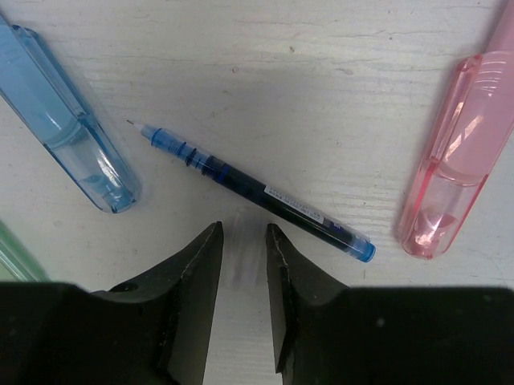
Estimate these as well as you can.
**Question:** What distance is the blue pen at (277,202) from the camera at?
**Answer:** 140mm or so.

**Question:** Depth to the pink highlighter, please.
**Answer:** Estimated at 119mm.

**Question:** Looking at this picture, how long is the blue pen at (277,202)?
**Answer:** Probably 127mm.

